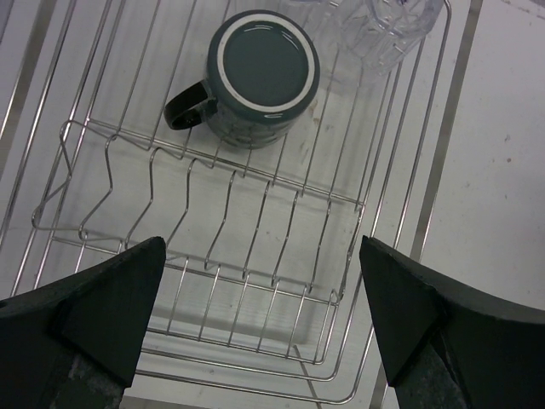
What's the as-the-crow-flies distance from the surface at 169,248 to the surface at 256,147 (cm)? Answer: They're about 13.2 centimeters apart.
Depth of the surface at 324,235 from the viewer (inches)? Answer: Estimated at 14.5 inches.
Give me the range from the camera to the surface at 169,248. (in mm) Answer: The depth is 332 millimeters.
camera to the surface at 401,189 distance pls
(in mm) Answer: The surface at 401,189 sits about 387 millimeters away.
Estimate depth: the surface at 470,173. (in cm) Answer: It's 40.7 centimeters away.
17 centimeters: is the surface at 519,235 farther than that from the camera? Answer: Yes
